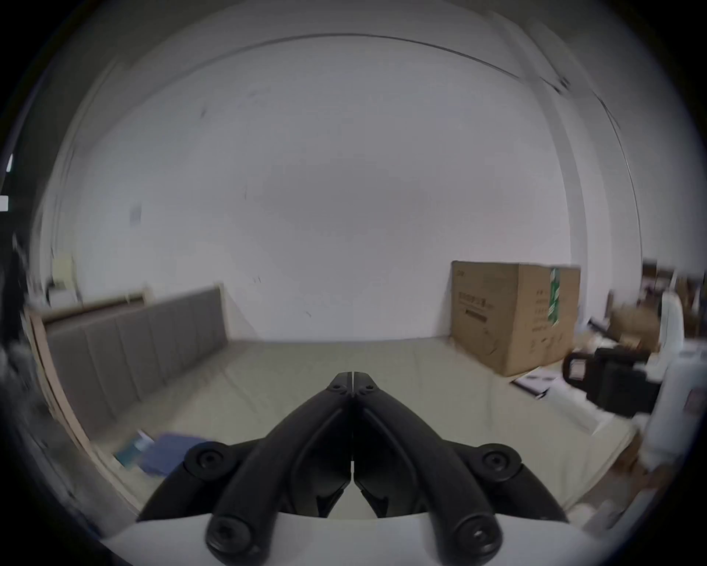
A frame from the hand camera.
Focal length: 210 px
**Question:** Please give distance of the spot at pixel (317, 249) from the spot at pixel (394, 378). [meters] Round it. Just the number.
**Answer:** 0.8

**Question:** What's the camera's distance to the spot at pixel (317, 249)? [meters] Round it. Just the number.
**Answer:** 1.2

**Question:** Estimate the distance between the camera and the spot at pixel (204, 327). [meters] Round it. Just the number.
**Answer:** 1.0

